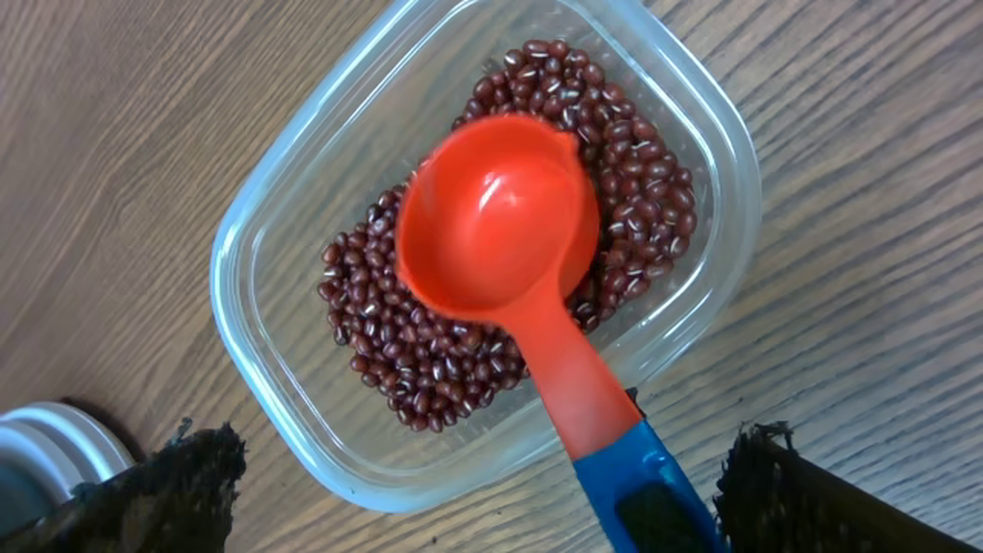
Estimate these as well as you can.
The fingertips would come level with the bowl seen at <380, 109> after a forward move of 8.5 cm.
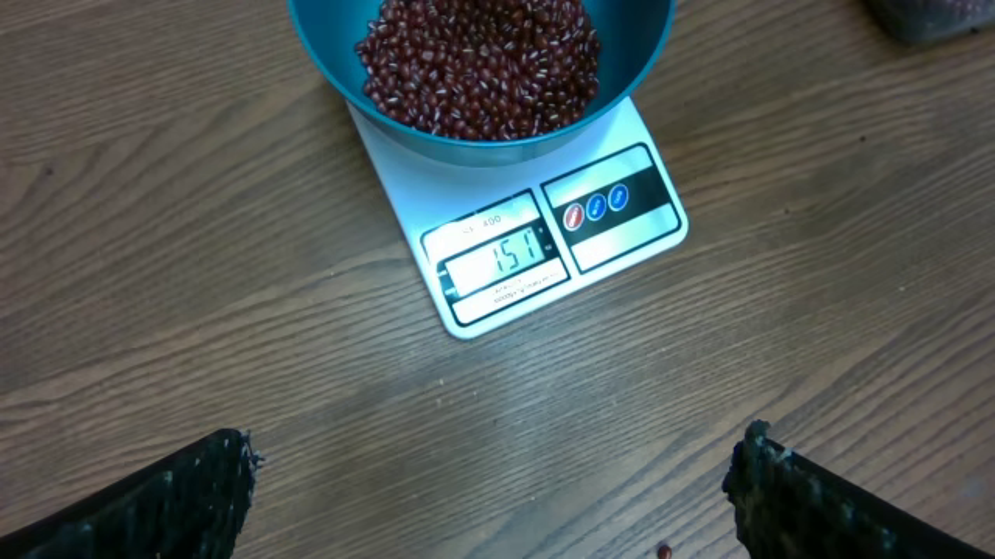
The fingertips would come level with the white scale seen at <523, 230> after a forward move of 19.4 cm.
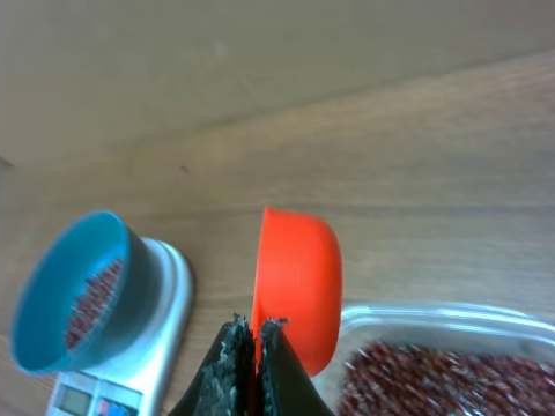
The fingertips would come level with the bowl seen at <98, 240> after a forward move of 31.2 cm.
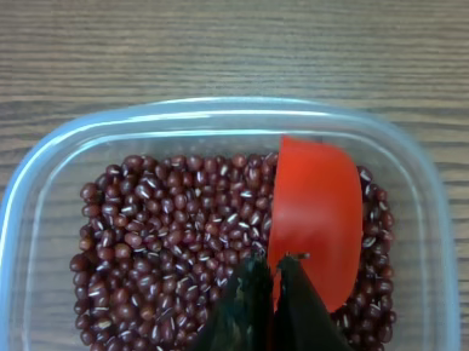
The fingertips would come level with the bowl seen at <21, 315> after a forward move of 2.5 cm.
